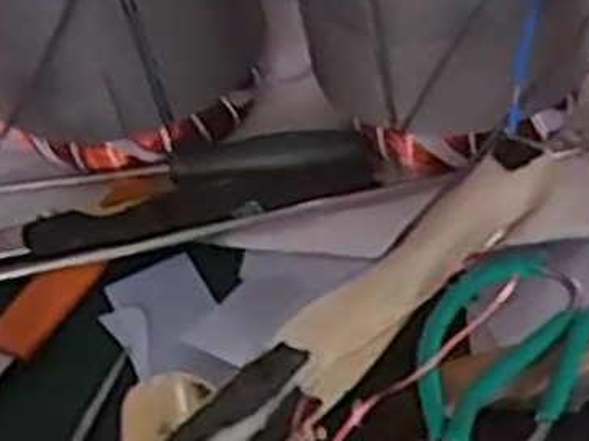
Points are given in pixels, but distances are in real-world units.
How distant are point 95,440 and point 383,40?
221 millimetres

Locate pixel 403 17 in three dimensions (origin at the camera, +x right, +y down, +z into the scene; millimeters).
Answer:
(49, -92, 536)

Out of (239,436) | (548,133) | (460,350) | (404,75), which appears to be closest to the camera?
(239,436)

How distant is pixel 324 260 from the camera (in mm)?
588

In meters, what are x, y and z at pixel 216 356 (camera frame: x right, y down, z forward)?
(-0.035, 0.063, 0.552)

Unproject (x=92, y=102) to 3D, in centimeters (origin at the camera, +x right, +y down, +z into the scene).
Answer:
(-9.9, -5.9, 60.3)

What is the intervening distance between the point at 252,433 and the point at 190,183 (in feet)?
0.662

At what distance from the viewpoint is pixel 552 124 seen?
615mm

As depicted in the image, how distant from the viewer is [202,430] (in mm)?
445

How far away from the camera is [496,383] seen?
1.575 feet

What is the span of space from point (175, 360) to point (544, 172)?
0.197 meters

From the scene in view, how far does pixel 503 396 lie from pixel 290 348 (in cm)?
9.2

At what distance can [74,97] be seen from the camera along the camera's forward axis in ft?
1.955

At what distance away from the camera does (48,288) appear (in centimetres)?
59.6

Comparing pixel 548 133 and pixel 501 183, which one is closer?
pixel 501 183

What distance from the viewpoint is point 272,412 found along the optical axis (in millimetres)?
454

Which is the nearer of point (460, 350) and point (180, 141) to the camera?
point (460, 350)

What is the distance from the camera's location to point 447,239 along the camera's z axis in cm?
52.9

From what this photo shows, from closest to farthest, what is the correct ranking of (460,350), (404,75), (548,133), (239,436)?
(239,436)
(460,350)
(404,75)
(548,133)

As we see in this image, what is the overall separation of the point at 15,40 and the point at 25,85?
28mm

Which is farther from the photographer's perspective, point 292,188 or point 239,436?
point 292,188

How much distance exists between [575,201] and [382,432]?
168 mm

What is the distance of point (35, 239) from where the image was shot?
1.990 feet
